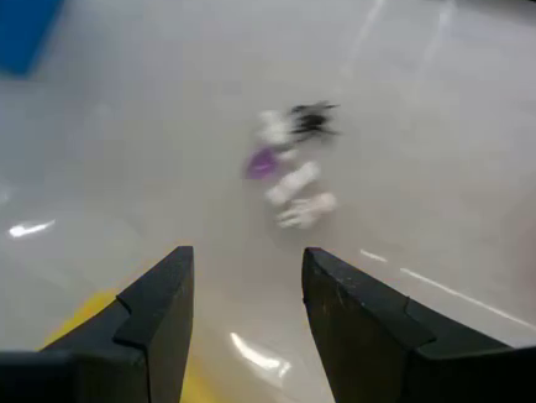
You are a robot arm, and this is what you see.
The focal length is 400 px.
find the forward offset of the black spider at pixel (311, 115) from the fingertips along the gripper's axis about 6.7 in
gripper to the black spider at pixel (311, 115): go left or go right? right
